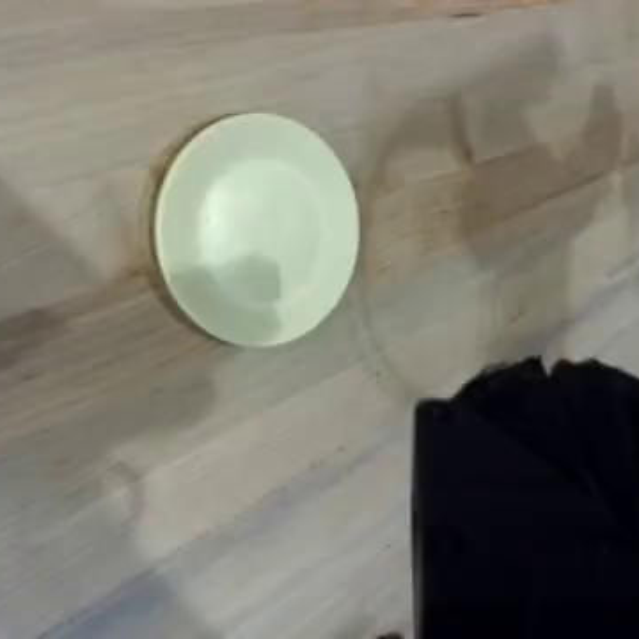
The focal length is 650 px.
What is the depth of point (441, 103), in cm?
40.3
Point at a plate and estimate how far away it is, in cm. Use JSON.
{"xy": [256, 201], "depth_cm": 32.1}
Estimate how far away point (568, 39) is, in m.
0.482
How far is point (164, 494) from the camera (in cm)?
31.4
